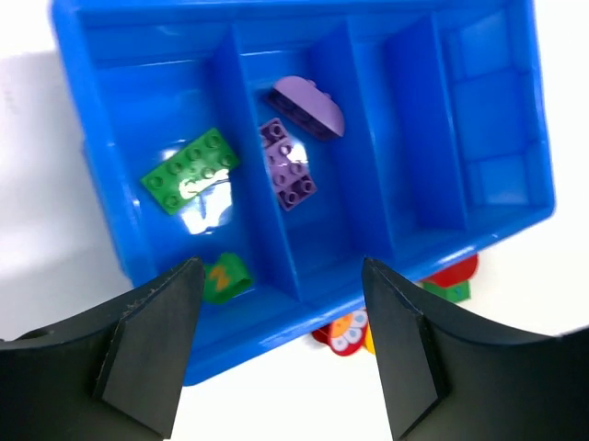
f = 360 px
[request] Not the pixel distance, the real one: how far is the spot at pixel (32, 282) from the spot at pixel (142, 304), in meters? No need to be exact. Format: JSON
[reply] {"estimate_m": 0.18}
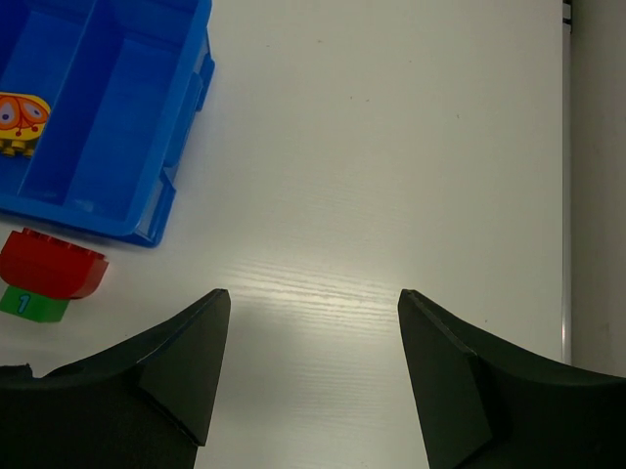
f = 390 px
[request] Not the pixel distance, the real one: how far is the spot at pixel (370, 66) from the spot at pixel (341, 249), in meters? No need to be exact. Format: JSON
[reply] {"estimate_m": 0.20}
